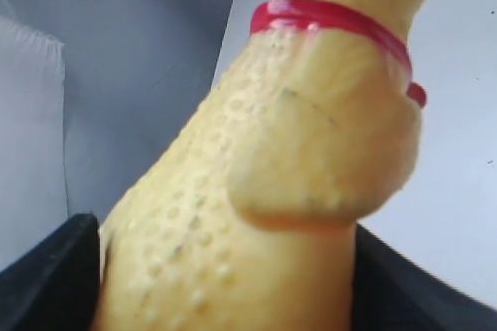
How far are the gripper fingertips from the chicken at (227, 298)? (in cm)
approx. 3.0cm

